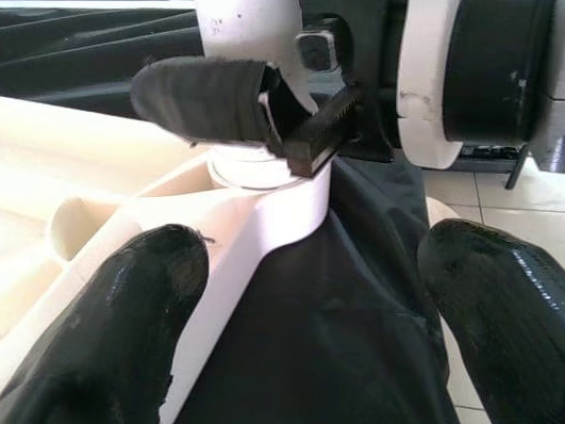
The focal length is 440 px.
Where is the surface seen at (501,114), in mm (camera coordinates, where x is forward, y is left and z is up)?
(103, -52, 23)

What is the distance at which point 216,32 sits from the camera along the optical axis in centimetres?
14.2

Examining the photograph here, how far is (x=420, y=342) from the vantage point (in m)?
0.17

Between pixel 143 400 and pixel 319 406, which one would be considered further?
pixel 319 406

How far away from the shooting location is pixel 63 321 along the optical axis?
0.06 m

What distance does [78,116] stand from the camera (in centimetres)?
23.6

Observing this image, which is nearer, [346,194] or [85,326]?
[85,326]

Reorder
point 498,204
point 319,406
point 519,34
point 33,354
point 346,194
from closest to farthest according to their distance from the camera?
1. point 33,354
2. point 519,34
3. point 319,406
4. point 346,194
5. point 498,204

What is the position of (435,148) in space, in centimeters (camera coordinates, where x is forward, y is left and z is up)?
(11.7, -4.1, 1.7)

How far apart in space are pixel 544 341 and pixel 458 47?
0.227ft

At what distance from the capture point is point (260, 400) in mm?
157

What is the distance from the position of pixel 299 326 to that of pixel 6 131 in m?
0.22

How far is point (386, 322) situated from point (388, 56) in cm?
10.5

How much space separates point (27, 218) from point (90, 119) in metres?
0.06

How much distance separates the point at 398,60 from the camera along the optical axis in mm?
110

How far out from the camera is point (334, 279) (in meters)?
0.19

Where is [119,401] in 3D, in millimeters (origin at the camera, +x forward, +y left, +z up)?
(61, 23, -27)

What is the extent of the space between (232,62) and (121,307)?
0.07 m

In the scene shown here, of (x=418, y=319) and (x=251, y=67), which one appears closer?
(x=251, y=67)

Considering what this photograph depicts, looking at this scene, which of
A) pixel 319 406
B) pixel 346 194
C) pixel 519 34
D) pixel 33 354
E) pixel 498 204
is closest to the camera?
pixel 33 354

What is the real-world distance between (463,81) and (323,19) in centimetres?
4.2

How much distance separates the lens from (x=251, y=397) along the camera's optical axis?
15.8 centimetres

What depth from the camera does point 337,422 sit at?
0.15m
